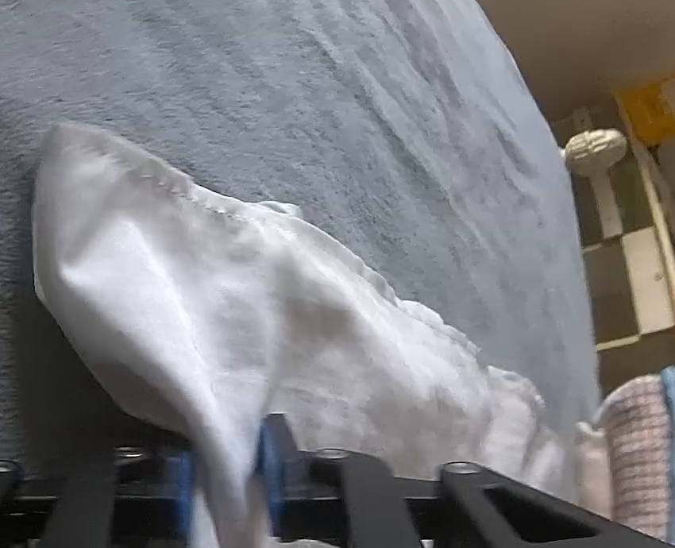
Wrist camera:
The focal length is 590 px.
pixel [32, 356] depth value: 12.3 cm
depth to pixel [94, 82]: 16.1 cm
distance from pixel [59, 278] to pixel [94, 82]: 7.6 cm
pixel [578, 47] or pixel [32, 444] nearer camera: Pixel [32, 444]
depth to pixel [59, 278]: 11.6 cm
